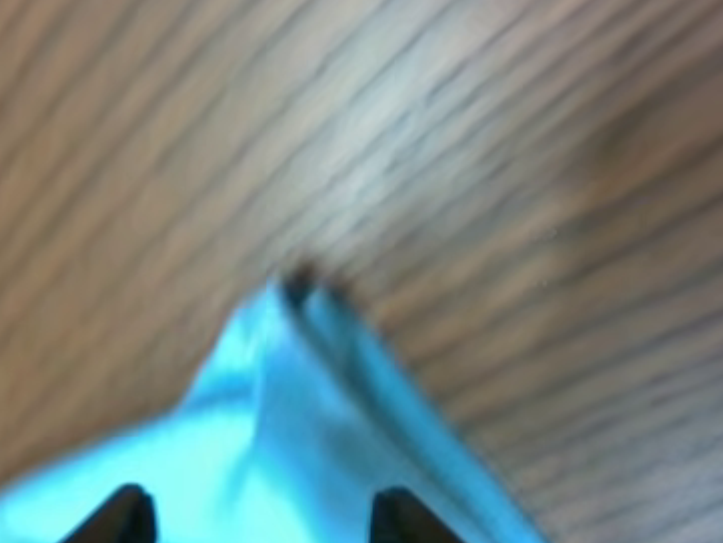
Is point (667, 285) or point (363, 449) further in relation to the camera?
point (363, 449)

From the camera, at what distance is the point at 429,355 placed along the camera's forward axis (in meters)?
0.146

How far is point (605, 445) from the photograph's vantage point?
14.3 centimetres

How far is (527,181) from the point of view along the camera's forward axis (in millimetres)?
134

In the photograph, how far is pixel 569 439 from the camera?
0.474ft

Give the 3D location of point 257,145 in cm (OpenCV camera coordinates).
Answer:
(-2.3, -2.8, 14.3)

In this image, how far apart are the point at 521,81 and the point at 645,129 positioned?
2.4 cm

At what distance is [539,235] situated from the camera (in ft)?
0.447

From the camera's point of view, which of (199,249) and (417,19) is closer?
(417,19)

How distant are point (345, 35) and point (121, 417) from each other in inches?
4.39

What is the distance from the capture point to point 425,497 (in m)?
0.156

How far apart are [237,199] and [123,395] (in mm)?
63

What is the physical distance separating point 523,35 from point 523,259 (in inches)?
1.70

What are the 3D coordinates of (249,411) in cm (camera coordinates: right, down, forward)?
(-2.8, 3.5, 15.9)

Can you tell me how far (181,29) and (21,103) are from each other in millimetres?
48

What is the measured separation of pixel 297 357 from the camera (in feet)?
0.501

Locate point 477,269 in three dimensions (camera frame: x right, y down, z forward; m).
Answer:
(0.023, 0.000, 0.140)

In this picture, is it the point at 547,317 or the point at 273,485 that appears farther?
the point at 273,485

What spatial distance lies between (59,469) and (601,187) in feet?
0.514

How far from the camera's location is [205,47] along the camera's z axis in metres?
0.140

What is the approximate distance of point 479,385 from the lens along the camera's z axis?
14.6 centimetres
